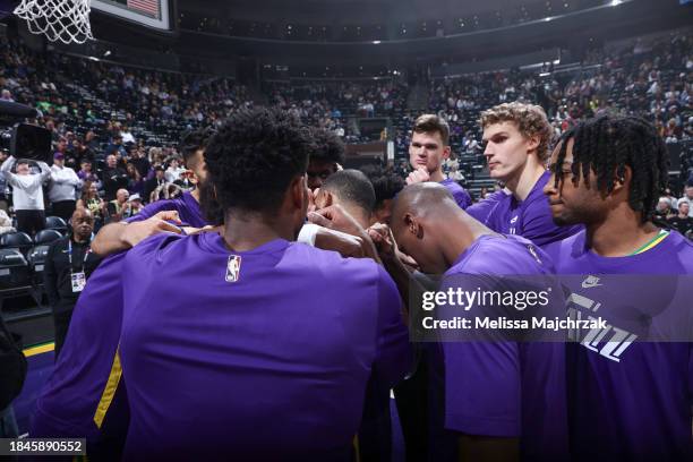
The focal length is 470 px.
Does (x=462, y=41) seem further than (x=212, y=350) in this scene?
Yes

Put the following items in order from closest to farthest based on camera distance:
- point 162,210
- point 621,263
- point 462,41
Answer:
point 621,263, point 162,210, point 462,41

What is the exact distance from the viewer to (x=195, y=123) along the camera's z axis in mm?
19766

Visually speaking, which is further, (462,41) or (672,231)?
(462,41)

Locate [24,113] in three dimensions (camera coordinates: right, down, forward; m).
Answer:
(-1.63, -0.59, 2.40)

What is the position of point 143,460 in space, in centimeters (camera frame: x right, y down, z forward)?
(-51, 58, 119)

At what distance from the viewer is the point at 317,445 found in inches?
45.4

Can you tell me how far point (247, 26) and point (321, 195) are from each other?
25.5 metres

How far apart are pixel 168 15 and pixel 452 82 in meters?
21.8

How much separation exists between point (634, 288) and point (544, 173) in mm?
1352

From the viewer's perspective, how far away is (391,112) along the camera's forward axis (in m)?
25.4

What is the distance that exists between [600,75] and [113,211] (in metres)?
20.9

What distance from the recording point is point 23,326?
18.4ft

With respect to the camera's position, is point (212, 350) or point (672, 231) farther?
point (672, 231)

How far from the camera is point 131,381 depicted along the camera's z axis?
120 centimetres

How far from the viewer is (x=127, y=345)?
45.8 inches

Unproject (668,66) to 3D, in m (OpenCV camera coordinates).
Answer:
(12.91, -6.60, 18.94)

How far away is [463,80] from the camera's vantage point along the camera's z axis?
2628 cm

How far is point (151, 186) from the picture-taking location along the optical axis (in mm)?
10062

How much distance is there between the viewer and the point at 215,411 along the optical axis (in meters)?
1.12

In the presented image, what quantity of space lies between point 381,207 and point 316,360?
1.65m

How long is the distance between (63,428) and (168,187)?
289 inches

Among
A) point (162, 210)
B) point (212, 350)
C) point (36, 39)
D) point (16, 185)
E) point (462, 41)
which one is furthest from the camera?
point (462, 41)
